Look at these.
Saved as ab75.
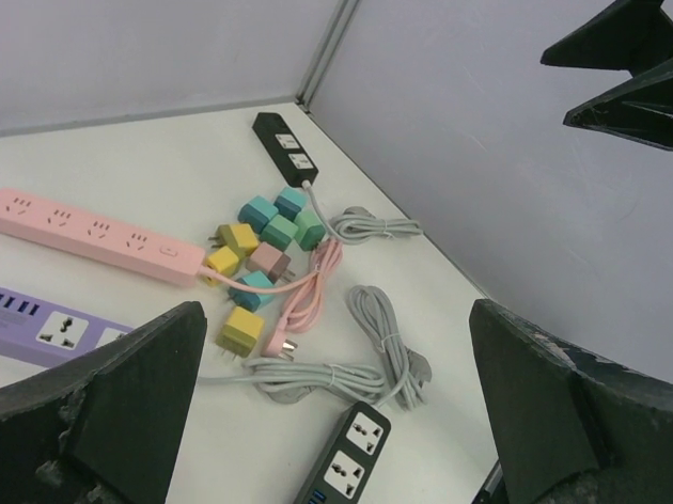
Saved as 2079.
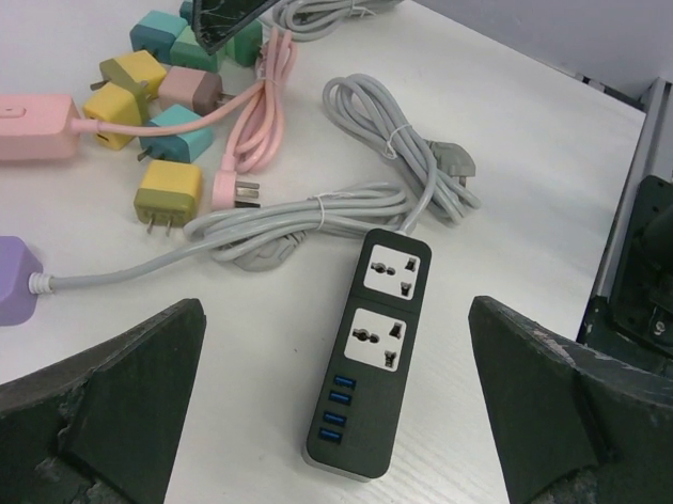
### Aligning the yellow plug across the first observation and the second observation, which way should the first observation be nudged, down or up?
up

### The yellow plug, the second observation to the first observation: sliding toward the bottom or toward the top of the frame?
toward the bottom

